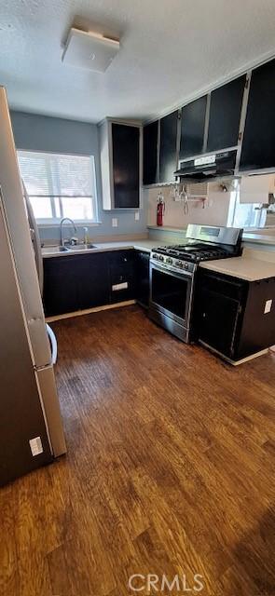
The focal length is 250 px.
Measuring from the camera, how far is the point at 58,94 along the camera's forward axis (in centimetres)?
241

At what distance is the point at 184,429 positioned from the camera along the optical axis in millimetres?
1617

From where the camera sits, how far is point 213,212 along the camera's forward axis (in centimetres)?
428

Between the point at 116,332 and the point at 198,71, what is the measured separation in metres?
2.52

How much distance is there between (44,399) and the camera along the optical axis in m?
1.24

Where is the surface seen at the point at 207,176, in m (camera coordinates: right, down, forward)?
(0.76, -1.32, 2.70)

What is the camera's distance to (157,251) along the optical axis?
2.85 metres

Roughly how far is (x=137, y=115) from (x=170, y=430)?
11.2 feet

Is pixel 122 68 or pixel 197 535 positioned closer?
pixel 197 535

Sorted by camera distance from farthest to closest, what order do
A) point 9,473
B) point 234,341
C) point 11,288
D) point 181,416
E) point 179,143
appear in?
point 179,143 > point 234,341 > point 181,416 > point 9,473 > point 11,288

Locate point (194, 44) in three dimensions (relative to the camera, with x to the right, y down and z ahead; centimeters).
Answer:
(39, -173, 169)

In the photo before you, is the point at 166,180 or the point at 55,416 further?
the point at 166,180

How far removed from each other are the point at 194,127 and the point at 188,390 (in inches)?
100.0

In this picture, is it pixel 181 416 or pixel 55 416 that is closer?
pixel 55 416

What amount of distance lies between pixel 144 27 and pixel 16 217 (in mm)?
1540

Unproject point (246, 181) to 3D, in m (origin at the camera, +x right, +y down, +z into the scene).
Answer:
(1.17, -1.26, 2.68)

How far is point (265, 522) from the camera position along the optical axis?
1.14m

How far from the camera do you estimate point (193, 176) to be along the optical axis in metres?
2.76

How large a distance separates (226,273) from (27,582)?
2.06m

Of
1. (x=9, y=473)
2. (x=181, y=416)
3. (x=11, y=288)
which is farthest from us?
(x=181, y=416)

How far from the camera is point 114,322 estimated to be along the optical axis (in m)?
3.12

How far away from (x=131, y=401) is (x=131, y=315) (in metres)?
1.57

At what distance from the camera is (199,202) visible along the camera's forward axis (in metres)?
3.99
